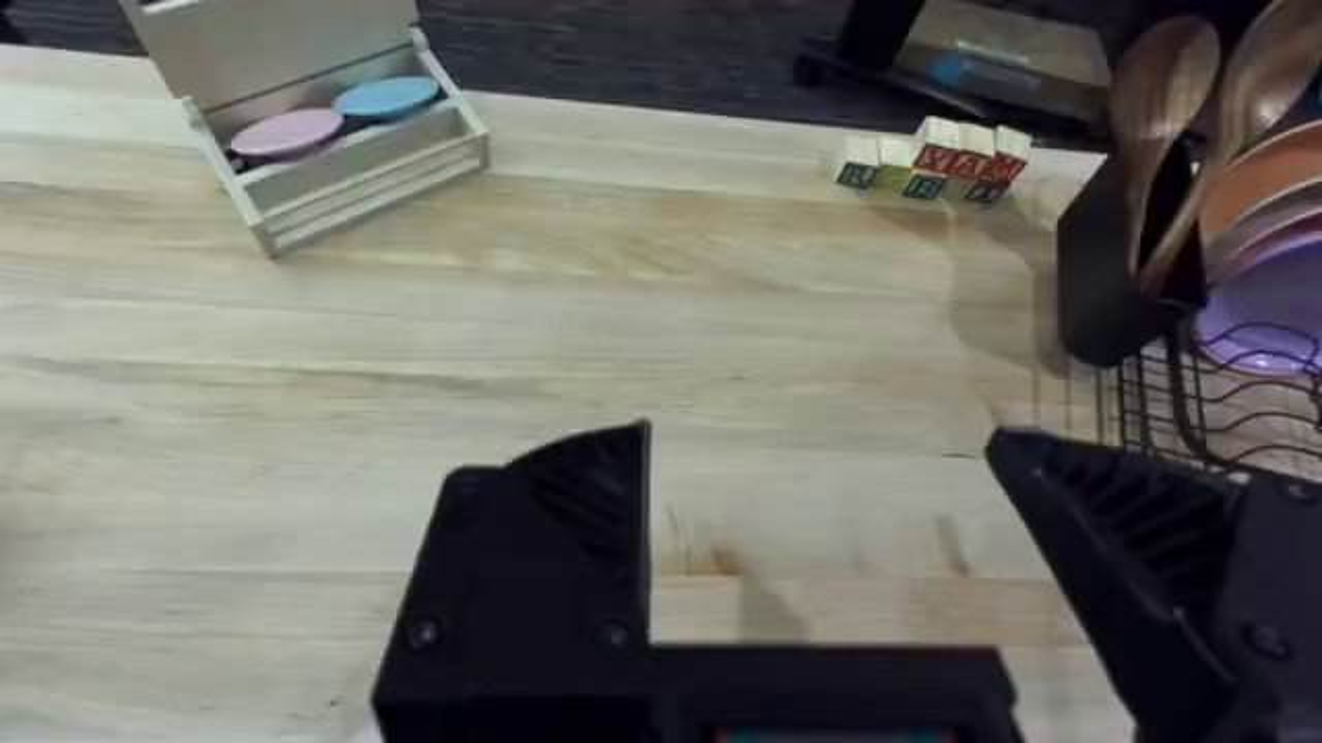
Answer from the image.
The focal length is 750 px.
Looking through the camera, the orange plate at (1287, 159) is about 579 mm away.
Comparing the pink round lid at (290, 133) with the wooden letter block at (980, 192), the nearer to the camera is the pink round lid.
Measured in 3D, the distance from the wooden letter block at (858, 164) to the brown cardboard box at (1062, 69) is 1838 mm.
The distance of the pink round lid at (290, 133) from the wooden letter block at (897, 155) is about 499 mm.
